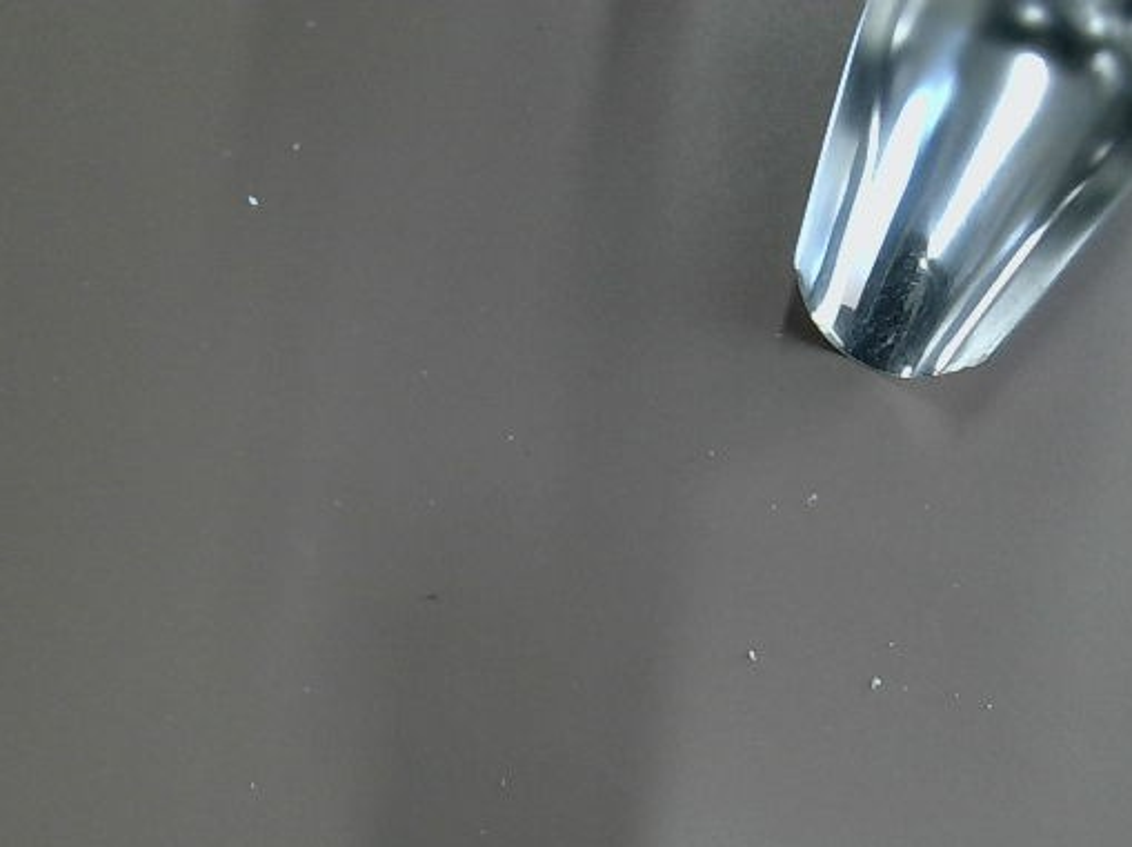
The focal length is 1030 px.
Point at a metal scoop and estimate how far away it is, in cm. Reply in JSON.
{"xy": [993, 127], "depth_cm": 31.4}
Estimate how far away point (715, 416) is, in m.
0.335
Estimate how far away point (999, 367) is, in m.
0.331
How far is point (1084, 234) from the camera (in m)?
0.309
